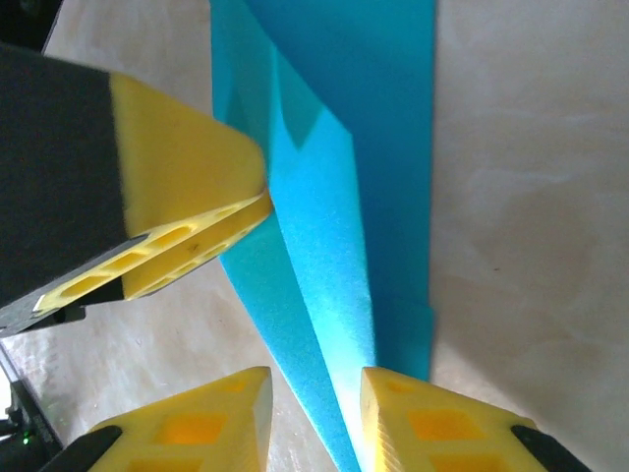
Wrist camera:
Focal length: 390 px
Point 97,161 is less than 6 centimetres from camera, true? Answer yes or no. No.
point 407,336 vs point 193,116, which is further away Point 407,336.
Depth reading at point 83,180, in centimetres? 8 centimetres.
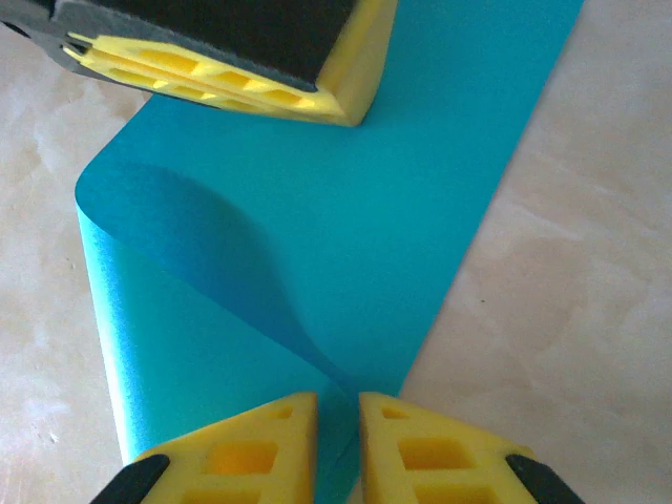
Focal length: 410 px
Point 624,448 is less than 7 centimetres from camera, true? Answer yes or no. No.
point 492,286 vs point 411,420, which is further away Point 492,286.
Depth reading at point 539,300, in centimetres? 9 centimetres.
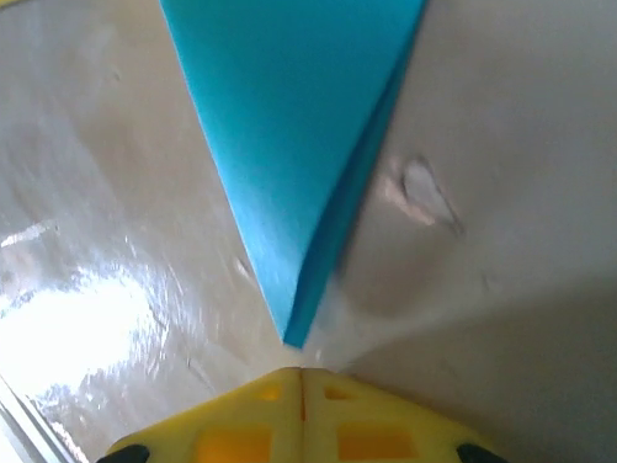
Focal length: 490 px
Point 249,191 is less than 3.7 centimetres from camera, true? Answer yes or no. No.
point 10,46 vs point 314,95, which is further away Point 10,46.
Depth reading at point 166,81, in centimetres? 9 centimetres.
